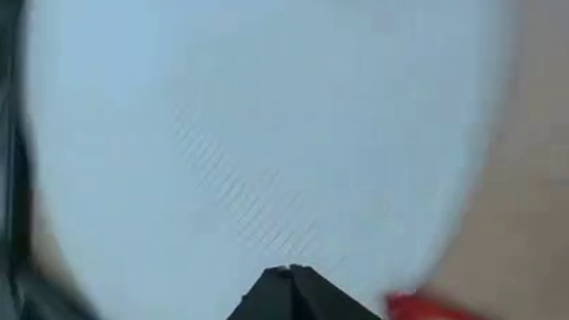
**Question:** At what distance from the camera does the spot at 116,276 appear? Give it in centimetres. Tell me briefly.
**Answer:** Looks like 30.8 cm.

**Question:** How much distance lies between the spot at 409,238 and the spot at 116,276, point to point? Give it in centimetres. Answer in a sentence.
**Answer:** That's roughly 21.7 cm.

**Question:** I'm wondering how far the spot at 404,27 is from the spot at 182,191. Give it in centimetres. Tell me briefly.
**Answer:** Best guess: 15.0 cm.

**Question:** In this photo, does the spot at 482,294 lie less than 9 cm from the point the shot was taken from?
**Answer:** no

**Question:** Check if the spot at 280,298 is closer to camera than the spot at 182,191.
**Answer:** yes

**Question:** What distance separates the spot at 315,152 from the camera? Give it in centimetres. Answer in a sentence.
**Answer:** It's about 21.0 cm away.

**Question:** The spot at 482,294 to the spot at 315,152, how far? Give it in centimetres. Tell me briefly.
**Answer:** 8.9 cm or so.

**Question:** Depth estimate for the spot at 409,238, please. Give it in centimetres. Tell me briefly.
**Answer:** Close to 18.5 cm.

